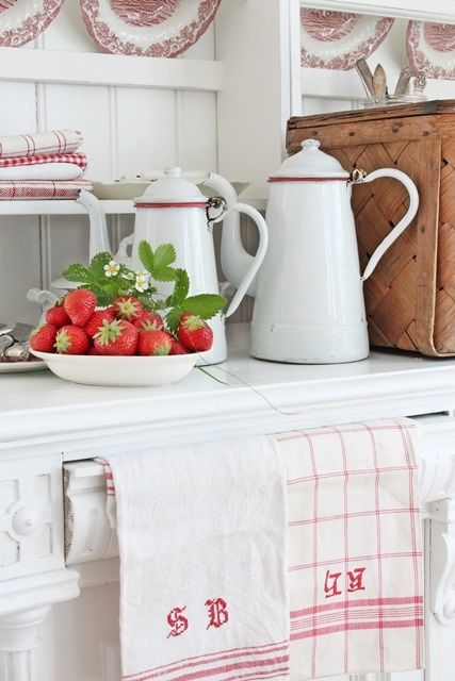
Compute the depth of the bowl of strawberries at (126, 325) in camera coordinates. [meters]

1.78 metres.

What's the z-distance of the white enamel coffee pot at (315, 263) from the camera? [meters]

1.98 metres.

Do you think the folded tea towel at (353, 549) or the surface at (59, 93) is closer to the camera?

The folded tea towel at (353, 549).

